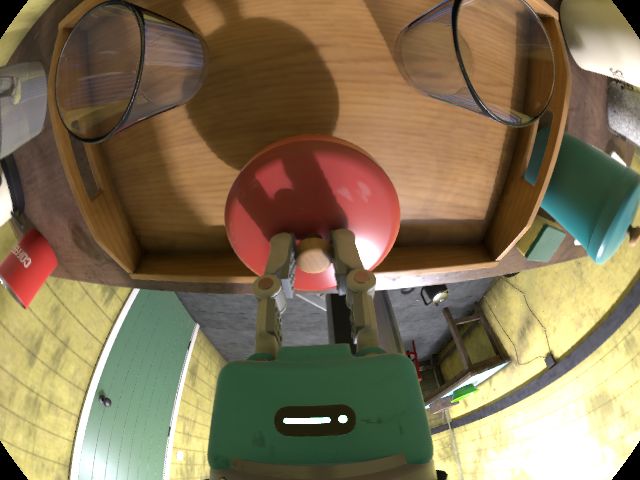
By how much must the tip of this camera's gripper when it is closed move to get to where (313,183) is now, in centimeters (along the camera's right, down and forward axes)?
(0.0, -3.6, -0.9)

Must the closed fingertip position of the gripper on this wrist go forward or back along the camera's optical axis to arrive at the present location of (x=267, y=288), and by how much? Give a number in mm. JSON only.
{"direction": "back", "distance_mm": 28}

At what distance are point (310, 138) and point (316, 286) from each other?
3.91 inches

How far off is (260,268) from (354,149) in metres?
0.094

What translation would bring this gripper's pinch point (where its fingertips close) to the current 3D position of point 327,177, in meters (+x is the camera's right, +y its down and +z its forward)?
(0.007, -0.039, -0.010)

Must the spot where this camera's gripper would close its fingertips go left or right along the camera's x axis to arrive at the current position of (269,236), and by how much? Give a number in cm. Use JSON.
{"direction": "left", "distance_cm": 2.5}

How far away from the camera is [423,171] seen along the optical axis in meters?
0.190

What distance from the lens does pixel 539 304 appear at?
1.065 meters

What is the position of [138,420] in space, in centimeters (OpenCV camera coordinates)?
(-111.4, 110.7, 75.2)

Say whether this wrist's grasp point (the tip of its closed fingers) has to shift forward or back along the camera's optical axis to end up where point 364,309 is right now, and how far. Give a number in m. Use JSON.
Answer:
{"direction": "back", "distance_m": 0.038}

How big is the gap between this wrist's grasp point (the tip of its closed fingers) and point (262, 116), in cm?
11.8

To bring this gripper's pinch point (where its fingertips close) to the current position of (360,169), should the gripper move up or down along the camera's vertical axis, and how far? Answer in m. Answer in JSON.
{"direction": "up", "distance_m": 0.043}

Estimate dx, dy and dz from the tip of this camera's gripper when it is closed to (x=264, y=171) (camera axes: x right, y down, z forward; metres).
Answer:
(-0.024, -0.042, -0.012)

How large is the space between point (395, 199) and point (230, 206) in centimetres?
9.3

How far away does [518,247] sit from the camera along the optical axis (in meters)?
0.262

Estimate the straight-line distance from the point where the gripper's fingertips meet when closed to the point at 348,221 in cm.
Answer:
2.7

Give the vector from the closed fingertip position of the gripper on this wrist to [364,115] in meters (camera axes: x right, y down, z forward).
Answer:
(0.039, -0.107, 0.040)

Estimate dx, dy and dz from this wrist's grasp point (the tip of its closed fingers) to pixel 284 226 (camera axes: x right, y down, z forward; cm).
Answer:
(-1.6, -1.5, 0.3)

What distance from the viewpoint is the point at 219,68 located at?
0.419 feet

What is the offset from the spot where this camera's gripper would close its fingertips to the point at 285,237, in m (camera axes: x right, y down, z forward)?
(-0.015, -0.009, -0.001)
